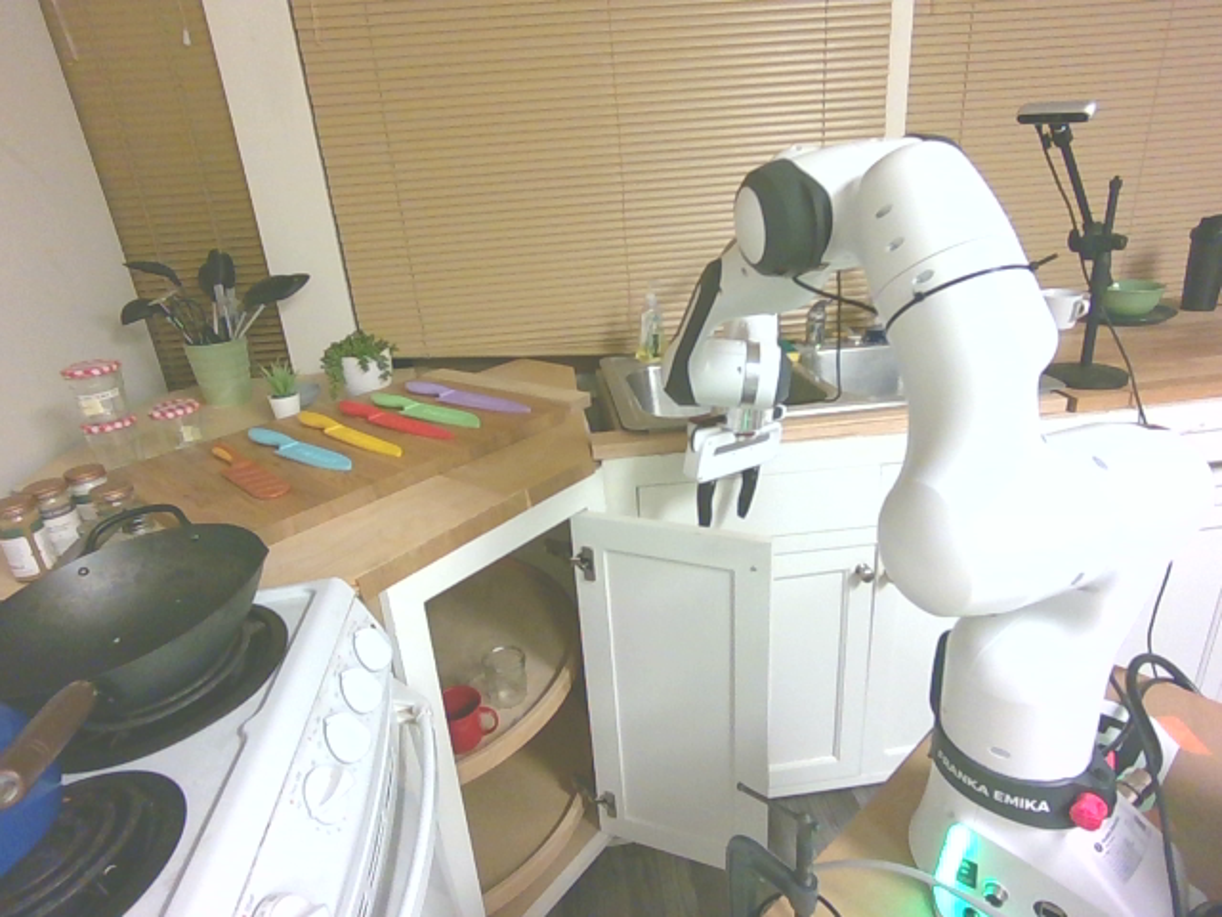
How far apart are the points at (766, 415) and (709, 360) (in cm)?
18.8
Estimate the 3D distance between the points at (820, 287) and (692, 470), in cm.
38.3
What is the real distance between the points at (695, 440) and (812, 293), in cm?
34.0
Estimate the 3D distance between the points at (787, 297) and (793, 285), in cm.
2.1
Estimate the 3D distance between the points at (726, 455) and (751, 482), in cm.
10.5
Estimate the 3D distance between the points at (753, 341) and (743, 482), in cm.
28.3
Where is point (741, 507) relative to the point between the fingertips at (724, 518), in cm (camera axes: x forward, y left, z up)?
1.9, -3.2, 1.8
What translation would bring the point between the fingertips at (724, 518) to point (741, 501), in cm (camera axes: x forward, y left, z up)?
1.7, -3.1, 2.8
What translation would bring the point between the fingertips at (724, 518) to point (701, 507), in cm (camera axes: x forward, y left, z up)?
-4.0, 4.3, 2.2
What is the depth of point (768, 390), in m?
1.03
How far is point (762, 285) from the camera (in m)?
0.85
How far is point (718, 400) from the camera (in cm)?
105.0
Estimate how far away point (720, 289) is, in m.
0.89
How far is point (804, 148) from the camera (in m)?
0.76
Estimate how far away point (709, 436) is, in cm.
113.1
